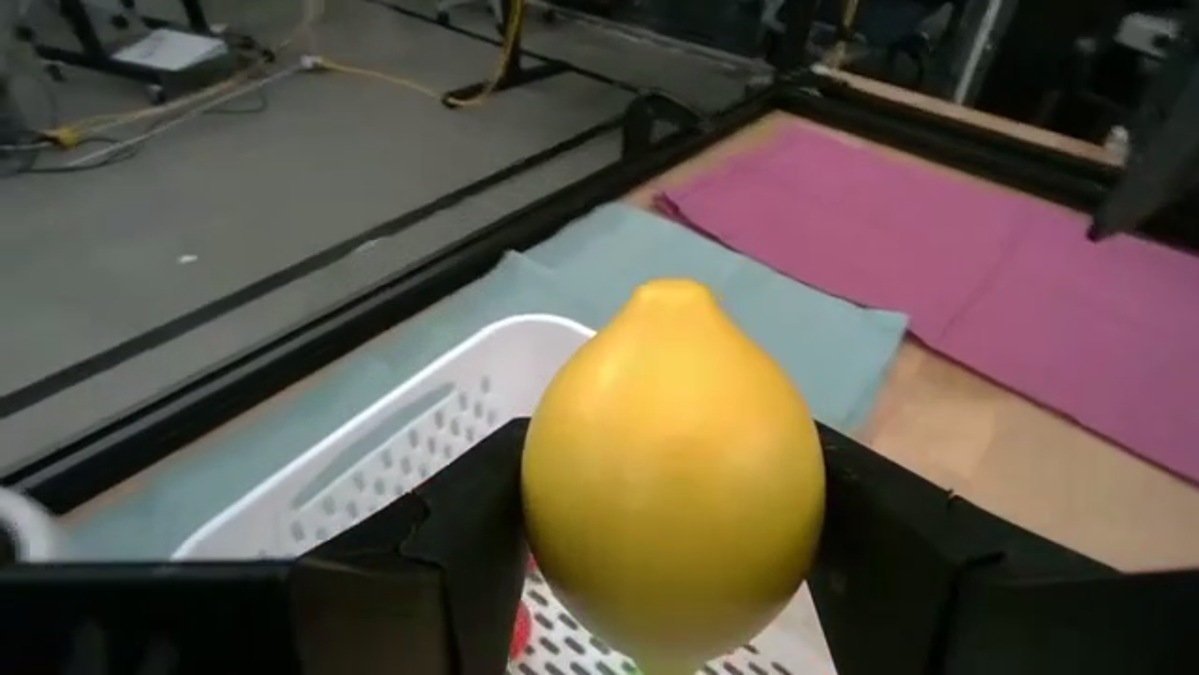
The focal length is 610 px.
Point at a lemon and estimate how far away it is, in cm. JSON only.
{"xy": [669, 465], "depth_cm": 6.5}
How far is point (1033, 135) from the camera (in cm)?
60.4
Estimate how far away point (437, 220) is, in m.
2.022
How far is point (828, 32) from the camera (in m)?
2.218
